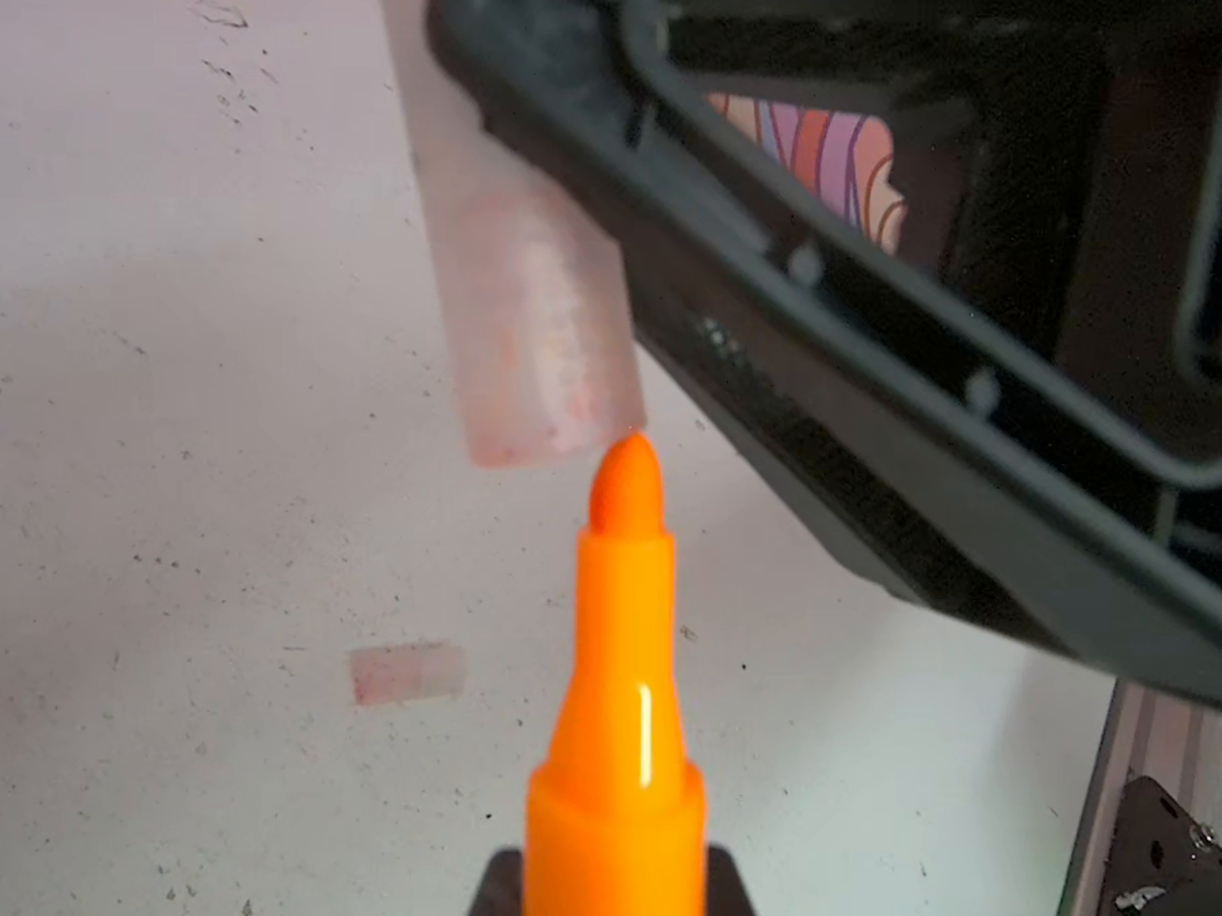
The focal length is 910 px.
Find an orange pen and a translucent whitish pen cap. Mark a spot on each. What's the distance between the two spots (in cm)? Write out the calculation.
Orange pen: pixel (593, 877), depth ≈ 7.2 cm
Translucent whitish pen cap: pixel (530, 271), depth ≈ 7.1 cm
Difference in the image plane ≈ 4.5 cm
Depth difference = 7.2 − 7.1 = 0.1 cm
Distance = √(difference in the image plane² + depth difference²) = √(4.5² + 0.1²) = 4.5 cm
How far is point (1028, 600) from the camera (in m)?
0.076
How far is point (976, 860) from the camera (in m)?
0.374
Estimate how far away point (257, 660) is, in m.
0.294
